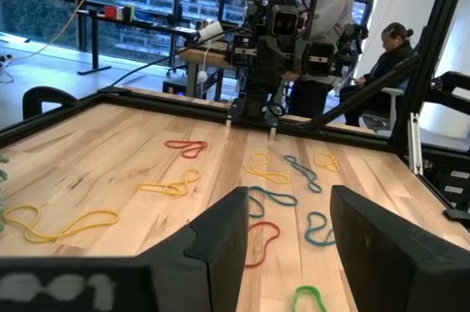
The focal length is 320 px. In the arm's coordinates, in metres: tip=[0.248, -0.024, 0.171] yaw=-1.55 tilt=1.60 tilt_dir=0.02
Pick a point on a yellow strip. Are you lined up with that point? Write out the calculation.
Yellow strip: at (34, 237)
Spot straight below the gripper: below the picture
Offset right in the picture ≈ -0.216 m
Offset up in the picture ≈ 0.174 m
Picture right, in the arm's axes = (cos(yaw), sin(yaw)) = (cos(-1.55), sin(-1.55)) = (0.021, -1.000)
Picture up, in the arm's axes = (-sin(yaw), cos(yaw)) = (1.000, 0.021)
Move = offset right × picture right + offset up × picture up = -0.216 × (0.021, -1.000) + 0.174 × (1.000, 0.021) = (0.169, 0.220) m
New position = tip + move = (0.248, -0.024) + (0.169, 0.220) = (0.417, 0.196) m
Length of the move = √(0.169² + 0.220²) = 0.277 m
Lined up (within 0.02 m)? 0.277 ≥ 0.02, so no
